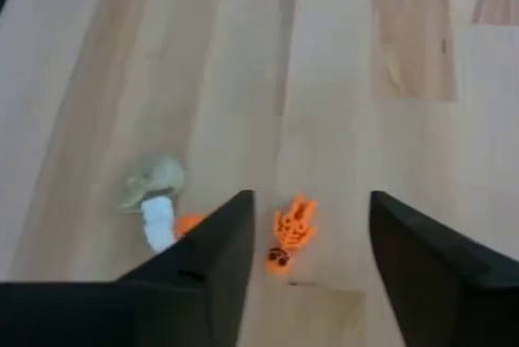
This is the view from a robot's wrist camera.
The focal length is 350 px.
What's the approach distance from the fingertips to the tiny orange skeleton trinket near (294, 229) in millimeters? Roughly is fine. It's 35 mm.
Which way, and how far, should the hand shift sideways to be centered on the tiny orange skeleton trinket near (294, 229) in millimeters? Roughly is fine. 7 mm to the left to line up with the tiny orange skeleton trinket near (294, 229).
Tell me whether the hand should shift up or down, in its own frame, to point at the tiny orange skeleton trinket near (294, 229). In the gripper's own frame, the vertical direction toward the tiny orange skeleton trinket near (294, 229) is down.
